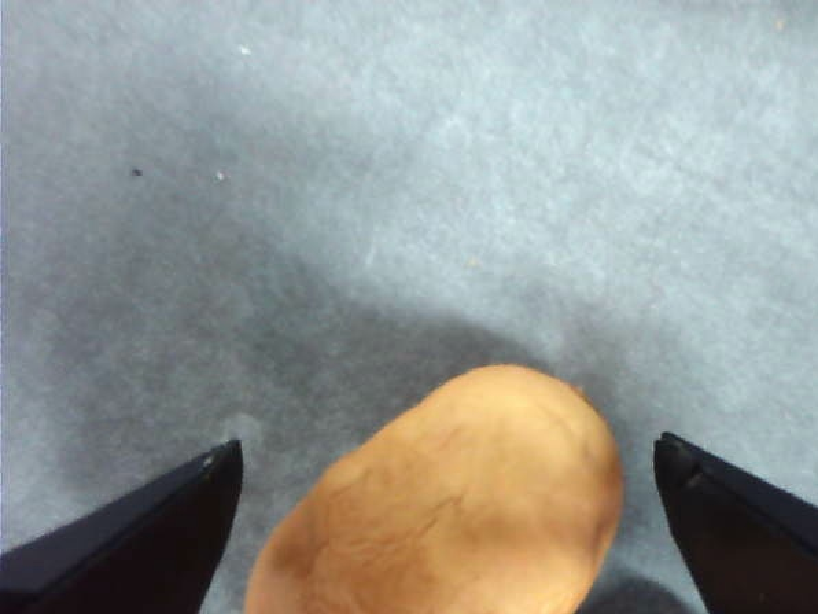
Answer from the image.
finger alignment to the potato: left 0.0cm, then down 0.3cm
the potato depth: 11.5cm
